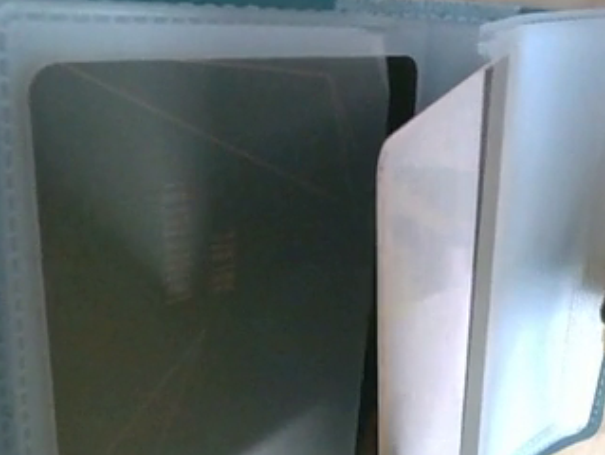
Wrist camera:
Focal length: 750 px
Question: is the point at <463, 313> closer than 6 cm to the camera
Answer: no

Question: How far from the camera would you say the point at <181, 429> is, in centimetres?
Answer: About 10.0 cm.

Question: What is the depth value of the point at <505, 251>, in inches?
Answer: Looks like 5.2 in.

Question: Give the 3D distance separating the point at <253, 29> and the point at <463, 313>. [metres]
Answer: 0.058 m

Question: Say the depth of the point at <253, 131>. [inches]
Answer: Looks like 3.8 in.

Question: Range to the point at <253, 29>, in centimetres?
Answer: Somewhere near 9.4 cm.

